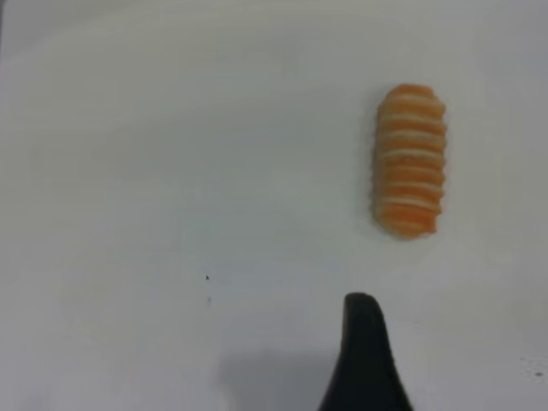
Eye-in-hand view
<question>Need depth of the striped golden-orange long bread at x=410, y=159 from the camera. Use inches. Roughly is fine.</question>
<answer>The depth of the striped golden-orange long bread at x=410, y=159 is 18 inches.</answer>
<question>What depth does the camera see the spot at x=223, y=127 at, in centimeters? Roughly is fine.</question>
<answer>The z-distance from the camera to the spot at x=223, y=127 is 53 centimeters.</answer>
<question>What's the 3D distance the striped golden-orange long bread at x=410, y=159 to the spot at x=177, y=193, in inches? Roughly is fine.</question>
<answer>A straight line from the striped golden-orange long bread at x=410, y=159 to the spot at x=177, y=193 would be 9 inches long.</answer>
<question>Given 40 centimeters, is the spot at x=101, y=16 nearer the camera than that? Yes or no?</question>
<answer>No.</answer>
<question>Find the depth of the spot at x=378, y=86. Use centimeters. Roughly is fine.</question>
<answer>The spot at x=378, y=86 lies at roughly 54 centimeters from the camera.</answer>
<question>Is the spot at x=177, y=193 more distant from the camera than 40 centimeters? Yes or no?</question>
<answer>Yes.</answer>
